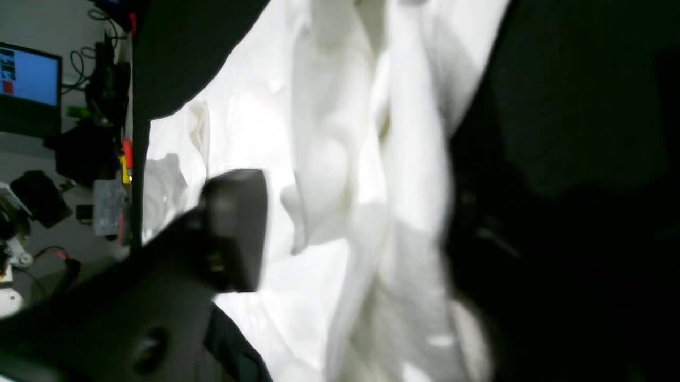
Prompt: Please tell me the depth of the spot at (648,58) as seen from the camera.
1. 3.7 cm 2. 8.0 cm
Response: 2.

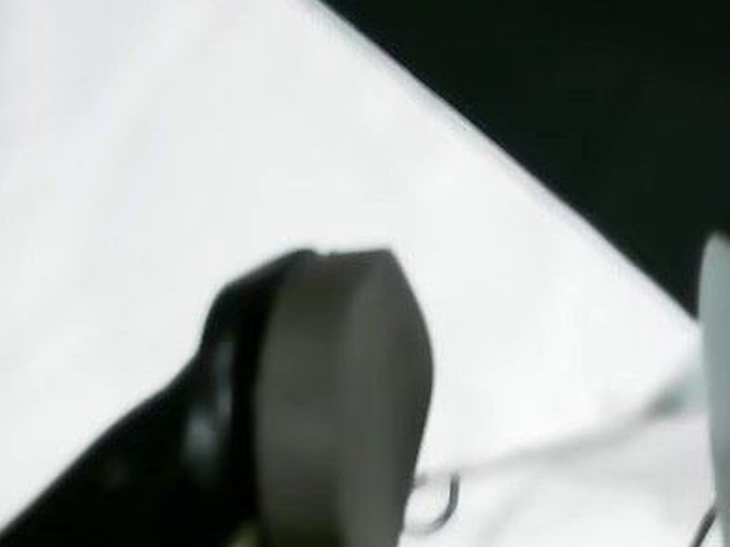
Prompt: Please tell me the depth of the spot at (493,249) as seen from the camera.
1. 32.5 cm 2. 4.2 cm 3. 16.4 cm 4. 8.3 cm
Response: 1.

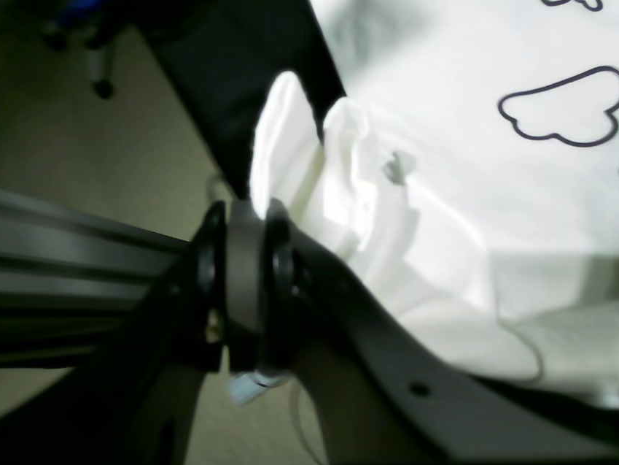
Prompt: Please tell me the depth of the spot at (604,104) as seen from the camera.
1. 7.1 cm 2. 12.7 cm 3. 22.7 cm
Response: 3.

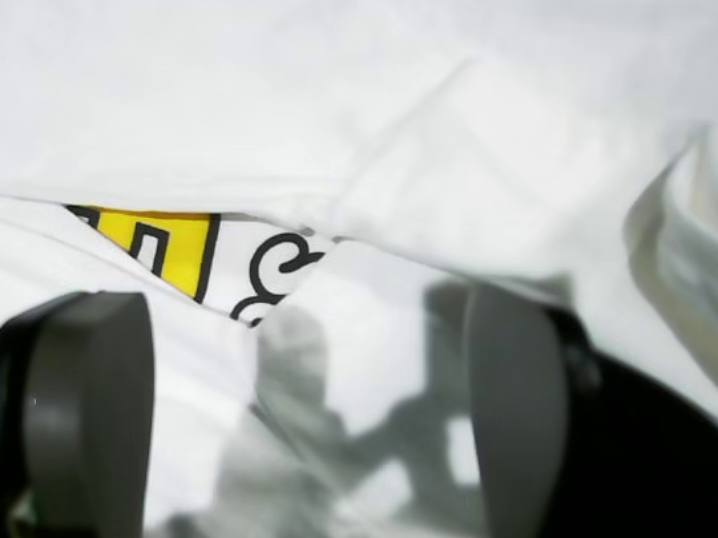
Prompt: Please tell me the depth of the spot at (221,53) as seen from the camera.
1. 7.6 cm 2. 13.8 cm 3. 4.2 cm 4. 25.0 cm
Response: 4.

